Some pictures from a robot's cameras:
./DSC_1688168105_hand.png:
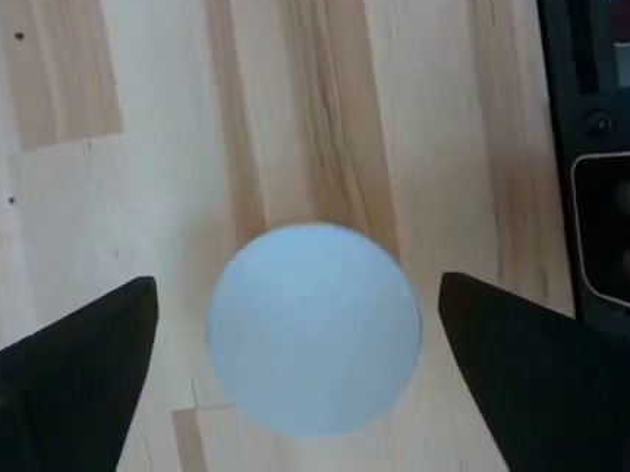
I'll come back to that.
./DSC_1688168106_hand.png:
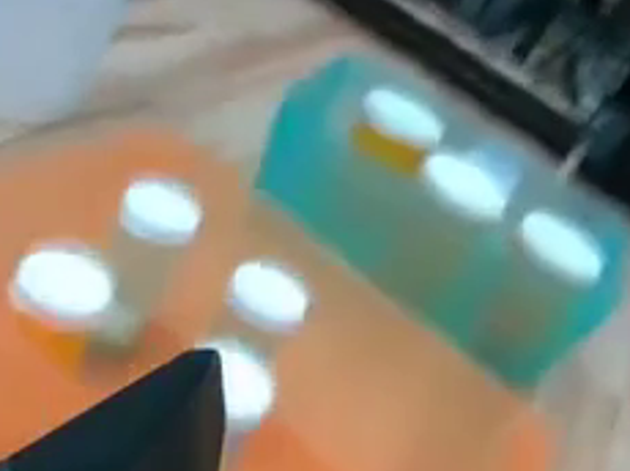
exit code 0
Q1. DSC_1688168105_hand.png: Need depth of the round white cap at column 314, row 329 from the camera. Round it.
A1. It's roughly 9 centimetres from the lens.

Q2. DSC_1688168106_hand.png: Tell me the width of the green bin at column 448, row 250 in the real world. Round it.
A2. The green bin at column 448, row 250: about 18 centimetres.

